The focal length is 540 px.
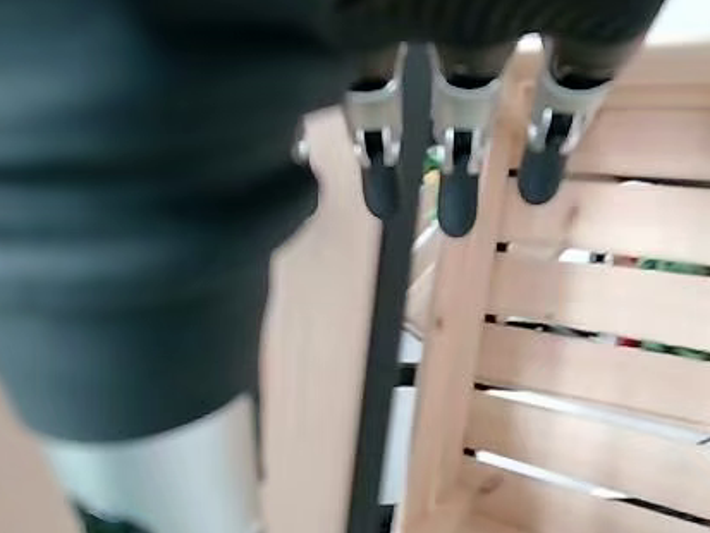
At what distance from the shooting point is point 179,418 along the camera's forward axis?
65 millimetres

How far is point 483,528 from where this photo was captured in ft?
1.551

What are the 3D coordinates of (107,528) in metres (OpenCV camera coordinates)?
(-0.032, 0.034, 0.068)

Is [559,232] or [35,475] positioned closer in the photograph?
[35,475]

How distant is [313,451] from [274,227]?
13.5 centimetres

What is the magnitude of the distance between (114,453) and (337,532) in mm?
153

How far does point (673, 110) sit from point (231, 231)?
1.606ft

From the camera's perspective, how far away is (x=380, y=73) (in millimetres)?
129

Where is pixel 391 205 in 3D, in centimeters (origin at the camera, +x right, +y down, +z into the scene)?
(1.1, -1.9, 17.5)

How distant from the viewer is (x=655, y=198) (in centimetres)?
45.3

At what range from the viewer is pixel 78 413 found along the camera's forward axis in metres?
0.063

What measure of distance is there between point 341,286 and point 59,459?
0.123 meters

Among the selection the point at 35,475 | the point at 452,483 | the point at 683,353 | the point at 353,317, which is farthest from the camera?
the point at 452,483

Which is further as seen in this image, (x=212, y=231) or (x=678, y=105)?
(x=678, y=105)

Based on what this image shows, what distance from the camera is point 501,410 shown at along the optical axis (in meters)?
0.496

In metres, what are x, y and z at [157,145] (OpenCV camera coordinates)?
(-0.018, -0.011, 0.053)

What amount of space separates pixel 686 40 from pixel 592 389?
10.64 inches

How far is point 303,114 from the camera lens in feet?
0.210

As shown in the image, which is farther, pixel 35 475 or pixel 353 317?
pixel 353 317

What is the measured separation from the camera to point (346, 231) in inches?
7.32

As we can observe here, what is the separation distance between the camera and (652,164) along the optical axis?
457 mm

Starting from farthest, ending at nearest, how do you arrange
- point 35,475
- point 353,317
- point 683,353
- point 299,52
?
point 683,353 > point 353,317 > point 35,475 > point 299,52
